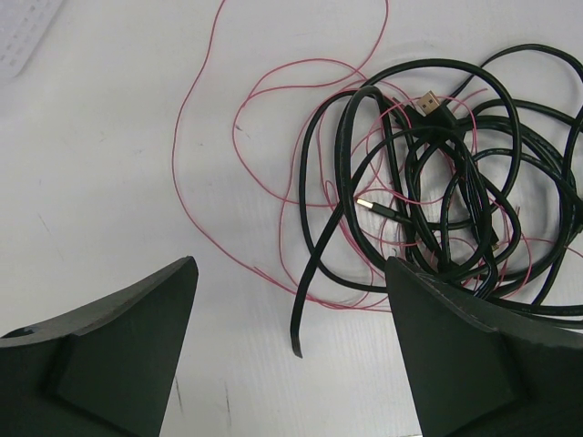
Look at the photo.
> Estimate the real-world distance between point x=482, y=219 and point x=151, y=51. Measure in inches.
Roughly 11.3 in.
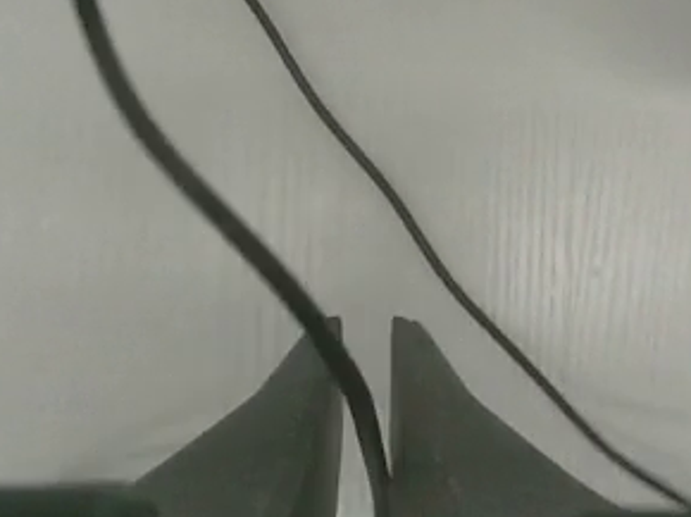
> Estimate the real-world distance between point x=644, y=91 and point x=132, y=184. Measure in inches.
Roughly 6.1 in.
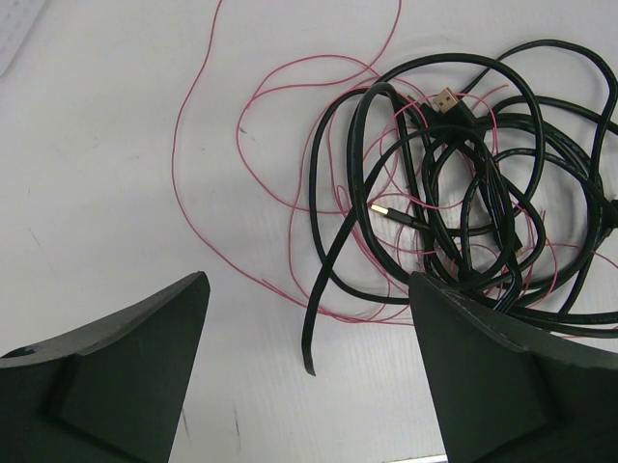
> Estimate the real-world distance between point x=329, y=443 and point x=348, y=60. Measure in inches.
Roughly 11.5 in.
